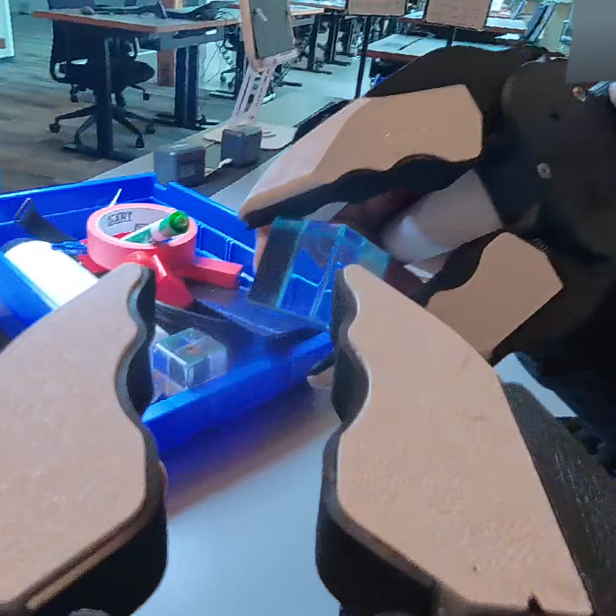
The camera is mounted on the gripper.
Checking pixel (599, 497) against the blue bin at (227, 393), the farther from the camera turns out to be the blue bin at (227, 393).
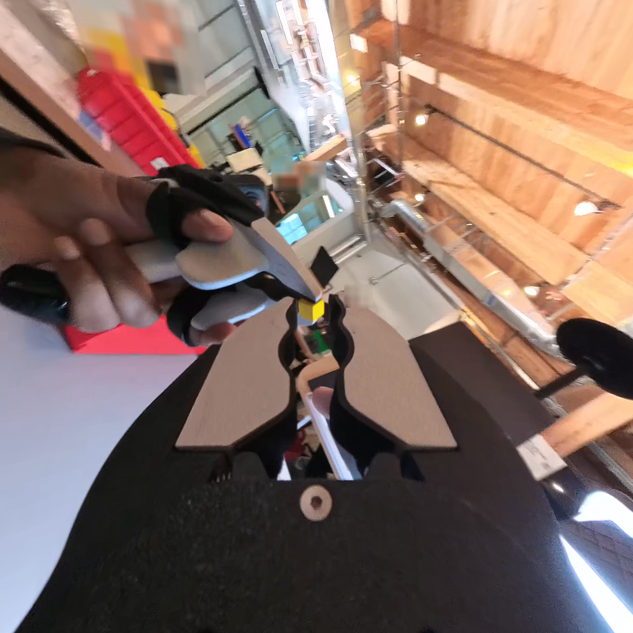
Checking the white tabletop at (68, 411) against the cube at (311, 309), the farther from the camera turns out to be the white tabletop.
